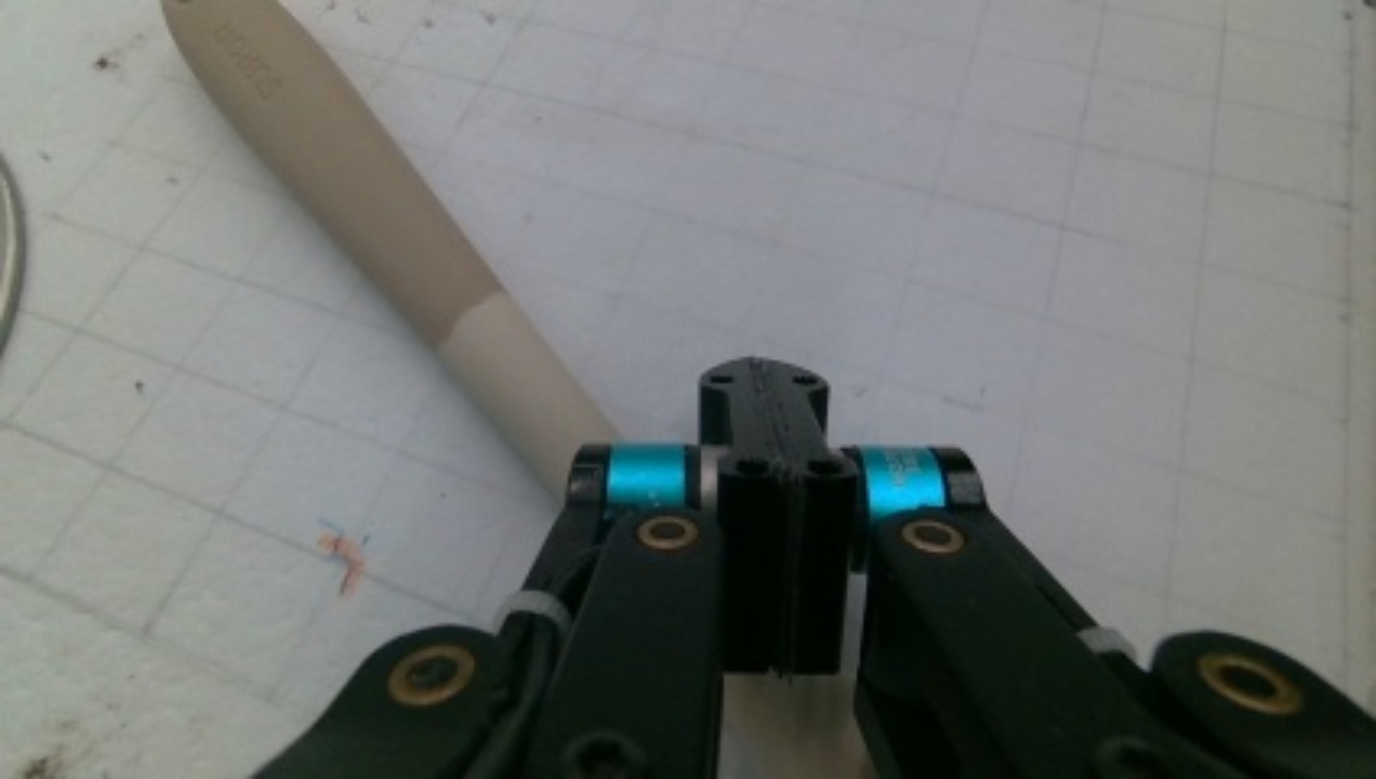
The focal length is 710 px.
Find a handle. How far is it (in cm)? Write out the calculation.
Position in the image: (290, 102)
Endpoints: (350, 256), (426, 189)
Span in the image = √((426 - 350)² + (256 - 189)²) = 101 px
True span ≈ 1.8 cm
Depth = focal length × true span / span in the image = 710 × 1.8 / 101 = 12.7 cm
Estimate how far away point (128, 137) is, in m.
0.15
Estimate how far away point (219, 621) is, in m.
0.11
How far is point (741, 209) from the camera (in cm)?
13.3
